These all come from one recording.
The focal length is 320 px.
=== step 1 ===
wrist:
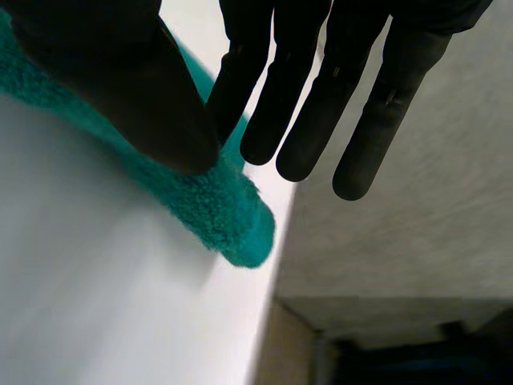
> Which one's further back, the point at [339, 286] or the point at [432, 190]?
The point at [339, 286]
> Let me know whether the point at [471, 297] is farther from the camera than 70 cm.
Yep
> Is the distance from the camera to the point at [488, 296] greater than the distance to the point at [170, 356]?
Yep
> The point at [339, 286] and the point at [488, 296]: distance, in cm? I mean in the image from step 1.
Roughly 46.8 cm
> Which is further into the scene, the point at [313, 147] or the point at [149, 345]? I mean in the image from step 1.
The point at [149, 345]
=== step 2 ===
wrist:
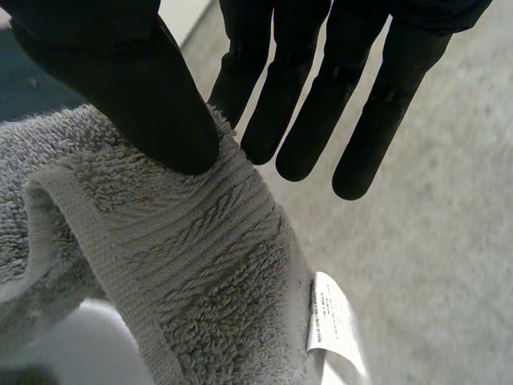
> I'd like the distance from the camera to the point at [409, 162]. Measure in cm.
Roughly 62.9 cm
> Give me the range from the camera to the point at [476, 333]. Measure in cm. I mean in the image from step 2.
Roughly 54.7 cm
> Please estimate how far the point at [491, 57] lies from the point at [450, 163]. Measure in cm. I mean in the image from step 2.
Roughly 21.1 cm
